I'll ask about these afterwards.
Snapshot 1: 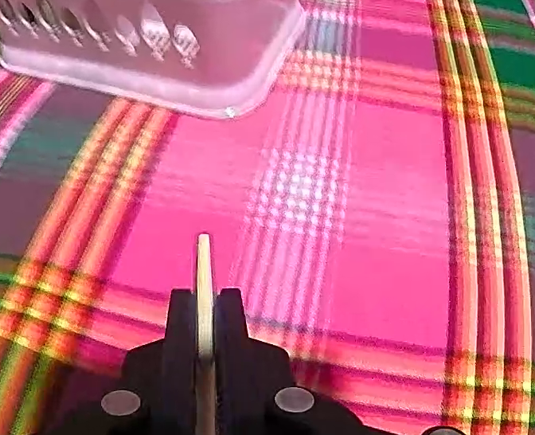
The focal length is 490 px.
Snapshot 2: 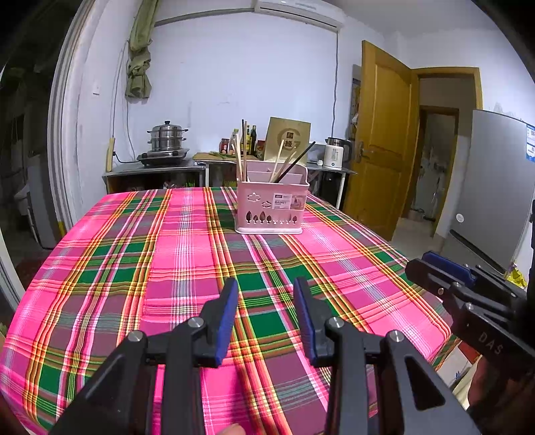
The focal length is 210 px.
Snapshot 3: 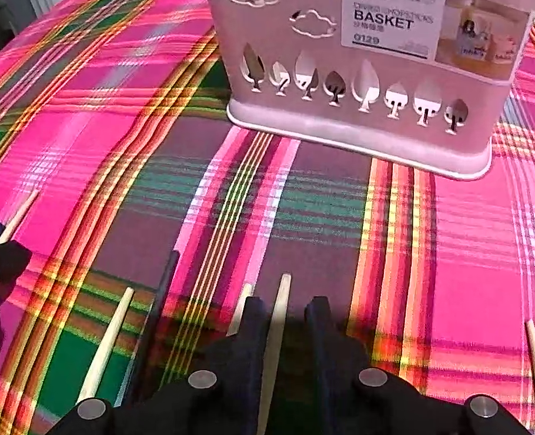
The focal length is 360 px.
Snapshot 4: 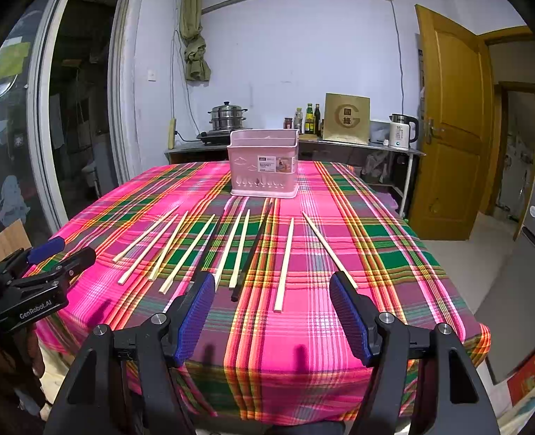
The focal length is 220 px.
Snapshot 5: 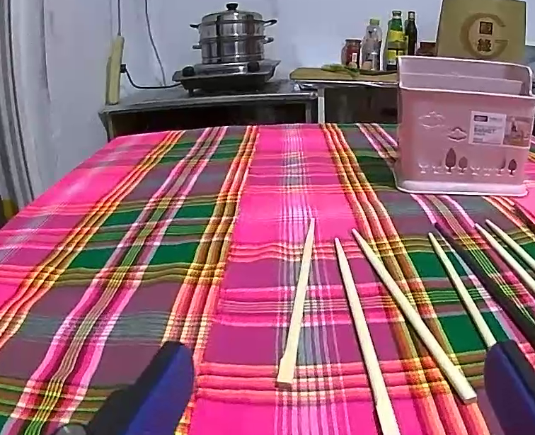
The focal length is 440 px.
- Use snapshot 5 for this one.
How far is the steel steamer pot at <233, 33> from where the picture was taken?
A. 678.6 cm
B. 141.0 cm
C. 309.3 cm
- B.
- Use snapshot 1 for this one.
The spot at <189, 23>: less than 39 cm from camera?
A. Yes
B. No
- A.
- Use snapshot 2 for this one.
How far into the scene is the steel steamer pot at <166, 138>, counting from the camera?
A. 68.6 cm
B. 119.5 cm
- B.
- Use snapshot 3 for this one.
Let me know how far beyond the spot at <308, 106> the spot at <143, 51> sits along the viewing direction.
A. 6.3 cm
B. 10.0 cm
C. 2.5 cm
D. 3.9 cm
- B.
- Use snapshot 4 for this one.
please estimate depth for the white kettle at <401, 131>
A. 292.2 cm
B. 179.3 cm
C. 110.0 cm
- C.
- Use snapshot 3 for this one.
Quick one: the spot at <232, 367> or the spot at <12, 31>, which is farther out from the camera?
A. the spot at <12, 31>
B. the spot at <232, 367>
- A.
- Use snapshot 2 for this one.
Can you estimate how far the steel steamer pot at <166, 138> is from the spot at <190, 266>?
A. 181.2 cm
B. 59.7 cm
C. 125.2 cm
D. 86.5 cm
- C.
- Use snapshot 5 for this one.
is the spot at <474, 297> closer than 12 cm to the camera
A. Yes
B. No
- B.
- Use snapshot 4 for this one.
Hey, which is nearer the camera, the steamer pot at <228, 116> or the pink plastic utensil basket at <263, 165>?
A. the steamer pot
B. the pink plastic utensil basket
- B.
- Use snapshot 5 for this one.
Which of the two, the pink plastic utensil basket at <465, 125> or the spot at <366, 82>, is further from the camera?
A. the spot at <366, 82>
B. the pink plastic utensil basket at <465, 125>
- A.
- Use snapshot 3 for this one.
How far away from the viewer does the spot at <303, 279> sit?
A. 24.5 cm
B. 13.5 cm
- B.
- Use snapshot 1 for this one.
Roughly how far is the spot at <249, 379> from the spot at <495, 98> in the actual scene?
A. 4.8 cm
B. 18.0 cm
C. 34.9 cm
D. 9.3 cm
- B.
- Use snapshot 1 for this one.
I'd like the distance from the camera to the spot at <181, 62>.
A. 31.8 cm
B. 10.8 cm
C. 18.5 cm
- C.
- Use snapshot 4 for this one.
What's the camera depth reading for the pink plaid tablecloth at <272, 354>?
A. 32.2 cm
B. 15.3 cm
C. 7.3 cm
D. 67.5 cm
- B.
